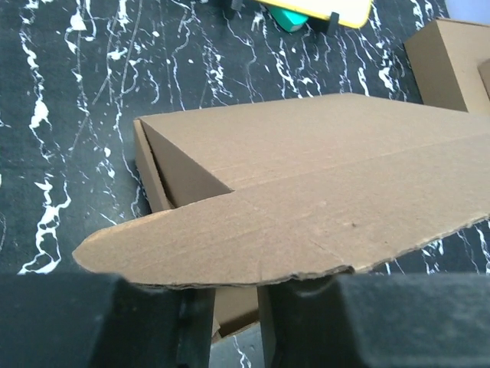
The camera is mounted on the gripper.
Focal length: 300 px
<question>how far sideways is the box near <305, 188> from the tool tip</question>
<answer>It comes to 26 millimeters right.</answer>
